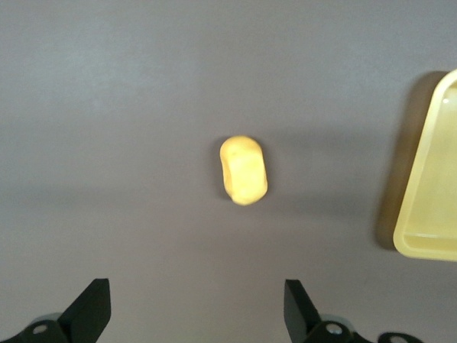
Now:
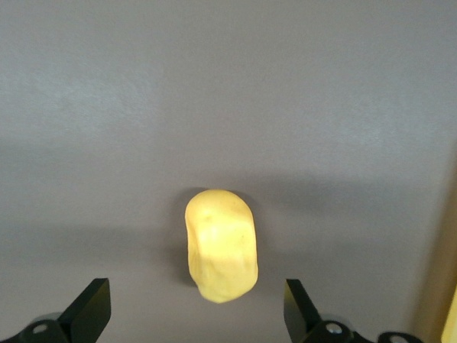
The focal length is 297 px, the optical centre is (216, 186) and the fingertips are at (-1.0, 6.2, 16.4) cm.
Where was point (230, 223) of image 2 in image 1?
[248, 155]
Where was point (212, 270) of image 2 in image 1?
[238, 184]
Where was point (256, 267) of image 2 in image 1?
[265, 181]
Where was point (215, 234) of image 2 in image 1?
[239, 162]
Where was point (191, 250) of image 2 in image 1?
[225, 175]
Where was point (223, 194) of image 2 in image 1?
[243, 137]
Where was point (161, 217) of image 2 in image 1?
[205, 157]
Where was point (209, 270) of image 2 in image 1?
[236, 184]
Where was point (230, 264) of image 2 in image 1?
[249, 179]
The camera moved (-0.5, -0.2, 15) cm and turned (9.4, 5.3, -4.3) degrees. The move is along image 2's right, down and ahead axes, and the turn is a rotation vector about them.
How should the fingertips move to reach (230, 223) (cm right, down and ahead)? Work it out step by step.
Same point in image 1: (248, 155)
Lens distortion: small, but the shift is too small to rely on once the turn is undone
Estimated depth ≈ 21.2 cm
Right of the camera = (x - centre x) · depth / focal length = (230 - 216) · 21.2 / 297 = 1.0 cm
Down from the camera = (y - centre y) · depth / focal length = (223 - 186) · 21.2 / 297 = 2.6 cm
Offset = (right, down, depth) - fingertips = (1.0, 2.6, 21.2) - (-1.0, 6.2, 16.4) = (2.0, -3.6, 4.8) cm
If I closed now, would that point be between the fingertips? no
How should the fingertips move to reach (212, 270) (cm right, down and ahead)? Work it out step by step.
Same point in image 1: (238, 184)
Lens distortion: small
Without the rotation = (238, 184) rotated by (-9.4, -5.3, 4.3) degrees = (209, 234)
Parallax in y = 234 - 270 = -36 px
Pixels from centre = 234 - 186 = 48 px
Depth = (focal length · move down - pixels from centre · move ahead) / parallax = (297 · (-0.2) - 48 · 15) / (-36) = (-59.4 - 720) / (-36) = -779.4 / (-36) = 21.6 cm
Right of the camera = (x - centre x) · depth / focal length = (212 - 216) · 21.6 / 297 = -0.3 cm
Down from the camera = (y - centre y) · depth / focal length = (270 - 186) · 21.6 / 297 = 6.1 cm
Offset = (right, down, depth) - fingertips = (-0.3, 6.1, 21.6) - (-1.0, 6.2, 16.4) = (0.7, -0.1, 5.2) cm
If I closed now, would that point be between the fingertips? no
